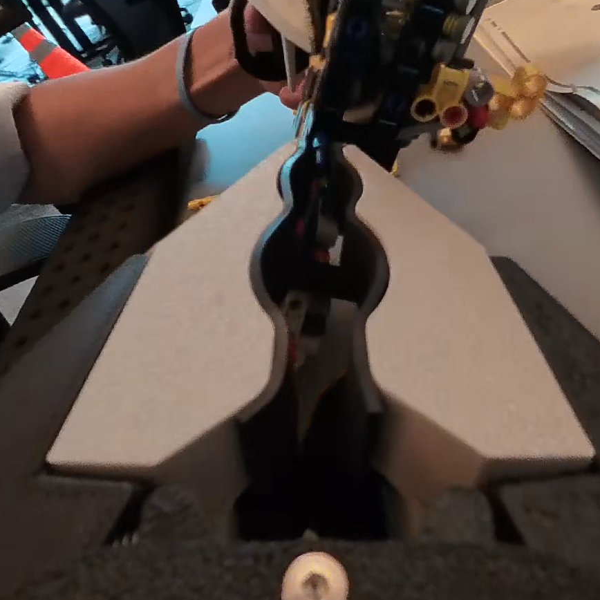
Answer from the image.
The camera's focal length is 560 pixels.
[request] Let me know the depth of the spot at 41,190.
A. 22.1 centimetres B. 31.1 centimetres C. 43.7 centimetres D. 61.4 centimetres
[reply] C
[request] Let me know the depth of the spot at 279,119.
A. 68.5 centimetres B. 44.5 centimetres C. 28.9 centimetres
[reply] B
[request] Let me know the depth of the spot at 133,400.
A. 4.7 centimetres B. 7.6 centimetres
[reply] B
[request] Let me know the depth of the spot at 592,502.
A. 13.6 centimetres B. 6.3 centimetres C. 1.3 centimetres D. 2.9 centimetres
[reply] B
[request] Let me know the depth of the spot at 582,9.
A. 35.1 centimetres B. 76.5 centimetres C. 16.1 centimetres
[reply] A
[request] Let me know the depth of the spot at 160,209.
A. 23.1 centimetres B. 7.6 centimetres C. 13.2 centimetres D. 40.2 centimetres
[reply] D
